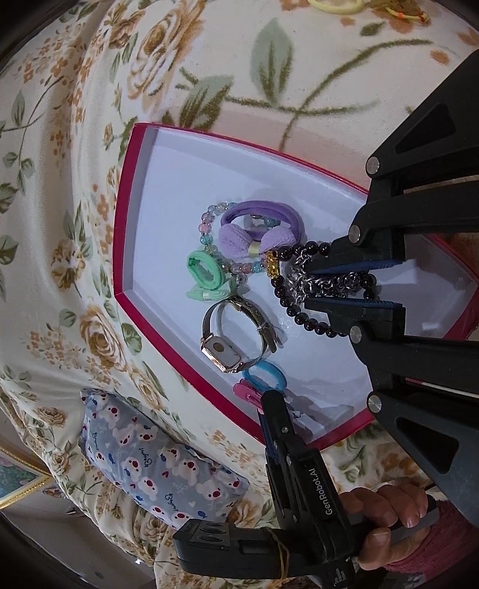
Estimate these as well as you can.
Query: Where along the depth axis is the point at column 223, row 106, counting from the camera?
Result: 4.9 inches
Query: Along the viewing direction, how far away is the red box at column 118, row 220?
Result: 8.1 inches
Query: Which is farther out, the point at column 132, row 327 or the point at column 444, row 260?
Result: The point at column 132, row 327
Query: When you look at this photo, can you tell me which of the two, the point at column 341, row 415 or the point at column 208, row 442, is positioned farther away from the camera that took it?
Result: The point at column 208, row 442
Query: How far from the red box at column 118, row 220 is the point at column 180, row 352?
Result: 6.3 inches
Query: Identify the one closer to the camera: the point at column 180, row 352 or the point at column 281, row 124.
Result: The point at column 281, row 124
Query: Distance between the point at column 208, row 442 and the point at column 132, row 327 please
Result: 11.1 inches
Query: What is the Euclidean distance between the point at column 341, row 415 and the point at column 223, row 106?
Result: 10.2 inches
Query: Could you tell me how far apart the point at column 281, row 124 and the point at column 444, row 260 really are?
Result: 4.8 inches
